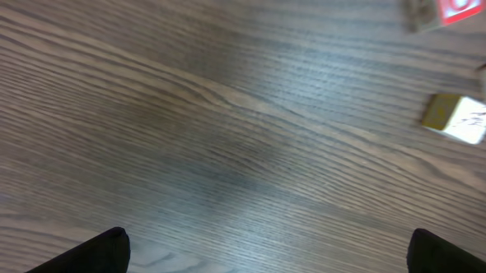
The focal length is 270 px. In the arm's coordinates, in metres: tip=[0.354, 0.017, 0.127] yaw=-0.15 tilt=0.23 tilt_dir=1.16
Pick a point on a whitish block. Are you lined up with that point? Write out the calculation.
Whitish block: at (460, 117)
Going straight down, the gripper lands at: (253, 151)
Gap right in the picture ≈ 0.156 m
Gap up in the picture ≈ 0.033 m
Picture right, in the arm's axes = (cos(yaw), sin(yaw)) = (cos(-0.15), sin(-0.15)) = (0.989, -0.149)
Picture up, in the arm's axes = (-sin(yaw), cos(yaw)) = (0.149, 0.989)
Move = gap right × picture right + gap up × picture up = 0.156 × (0.989, -0.149) + 0.033 × (0.149, 0.989) = (0.159, 0.009) m
Target = tip + move = (0.354, 0.017) + (0.159, 0.009) = (0.513, 0.026) m
Length of the move = √(0.159² + 0.009²) = 0.159 m
Lined up (within 0.02 m)? 0.159 ≥ 0.02, so no
